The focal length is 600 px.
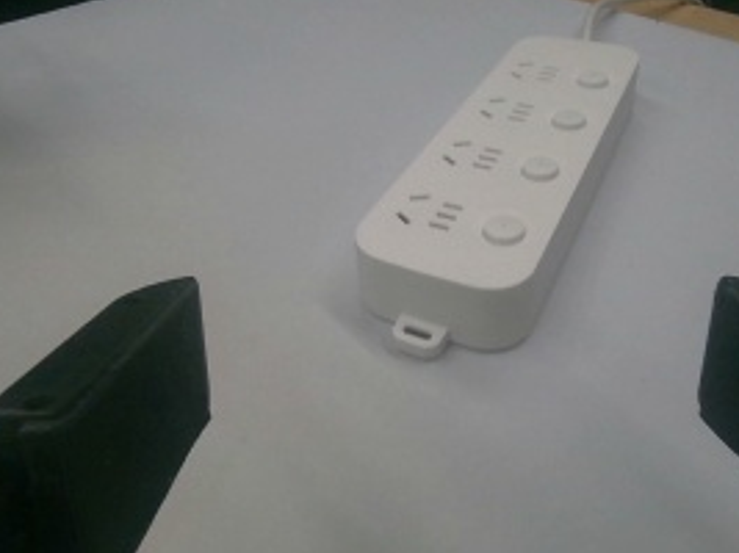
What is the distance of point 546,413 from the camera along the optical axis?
0.631 ft

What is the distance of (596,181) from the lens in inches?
10.41

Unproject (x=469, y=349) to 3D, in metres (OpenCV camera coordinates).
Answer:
(0.036, 0.026, 0.214)

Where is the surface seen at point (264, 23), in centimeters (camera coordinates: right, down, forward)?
(-8.1, -19.6, 46.5)

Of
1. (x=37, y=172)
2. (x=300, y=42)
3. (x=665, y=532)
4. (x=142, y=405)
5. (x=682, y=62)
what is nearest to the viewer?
(x=142, y=405)

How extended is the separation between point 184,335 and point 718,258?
22.5cm

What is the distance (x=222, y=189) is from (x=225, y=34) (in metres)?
0.211

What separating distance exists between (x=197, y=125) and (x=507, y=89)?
0.178m

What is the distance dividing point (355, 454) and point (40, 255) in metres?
0.178

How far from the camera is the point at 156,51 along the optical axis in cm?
44.0

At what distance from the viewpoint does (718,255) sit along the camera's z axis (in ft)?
0.779

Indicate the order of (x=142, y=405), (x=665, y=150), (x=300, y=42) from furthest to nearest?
(x=300, y=42)
(x=665, y=150)
(x=142, y=405)

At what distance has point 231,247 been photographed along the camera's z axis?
26.6 cm

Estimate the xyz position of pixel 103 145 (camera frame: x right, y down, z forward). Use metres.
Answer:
(-0.150, -0.074, 0.343)

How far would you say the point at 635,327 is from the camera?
0.215m

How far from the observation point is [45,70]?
0.428 meters

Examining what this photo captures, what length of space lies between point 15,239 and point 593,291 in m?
0.258

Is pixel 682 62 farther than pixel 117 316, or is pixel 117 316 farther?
pixel 682 62

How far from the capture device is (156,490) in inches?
3.08

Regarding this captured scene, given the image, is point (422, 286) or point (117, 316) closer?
point (117, 316)

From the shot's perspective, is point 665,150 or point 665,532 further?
point 665,150

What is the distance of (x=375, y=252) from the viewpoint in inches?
8.16

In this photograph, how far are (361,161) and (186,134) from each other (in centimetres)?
10.8
